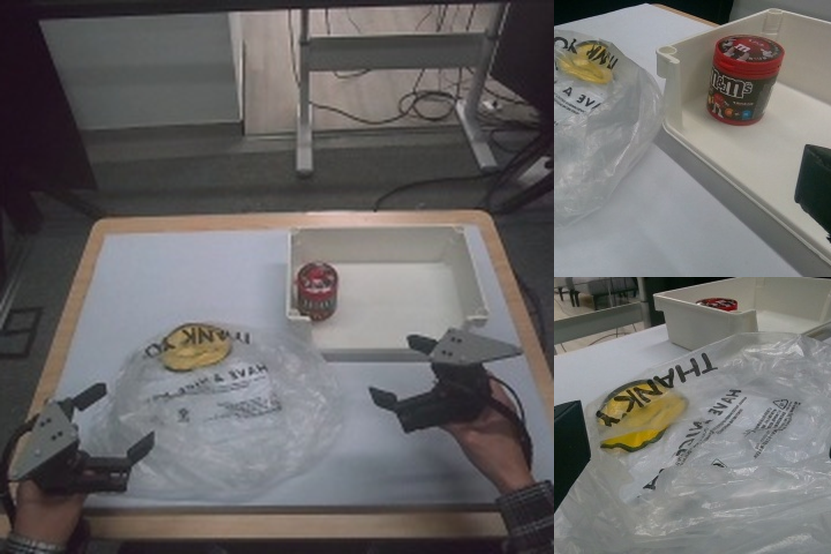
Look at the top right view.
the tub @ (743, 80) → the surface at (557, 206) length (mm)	189
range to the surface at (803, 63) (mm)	328
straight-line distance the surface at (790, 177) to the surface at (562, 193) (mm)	192
